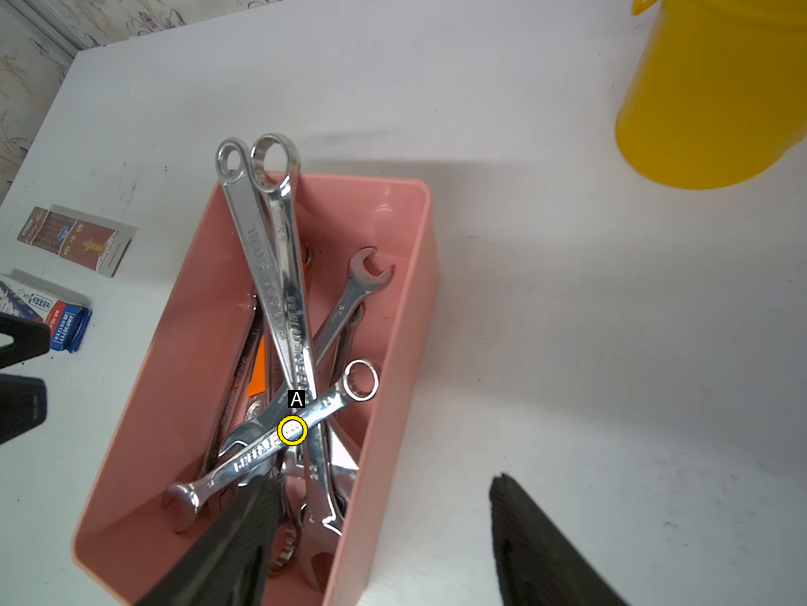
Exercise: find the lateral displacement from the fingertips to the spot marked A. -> left: 51 mm
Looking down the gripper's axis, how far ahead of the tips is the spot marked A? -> 96 mm
